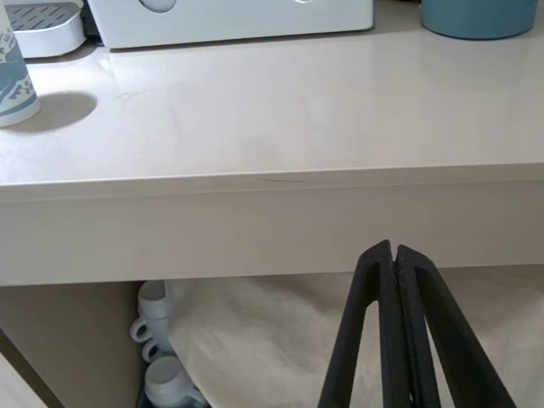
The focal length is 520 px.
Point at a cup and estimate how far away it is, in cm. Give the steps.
Position in the image: (170, 389)
Endpoints: (152, 362), (182, 407)
Size in pixels = sqrt((182 - 152)^2 + (407 - 362)^2) = 54 px
Actual size: about 7.8 cm
Distance = focal length * actual size / size in pixels = 520 * 7.8 / 54 = 75.1 cm
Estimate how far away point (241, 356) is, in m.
0.683
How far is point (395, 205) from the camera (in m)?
0.375
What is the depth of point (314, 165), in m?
0.360
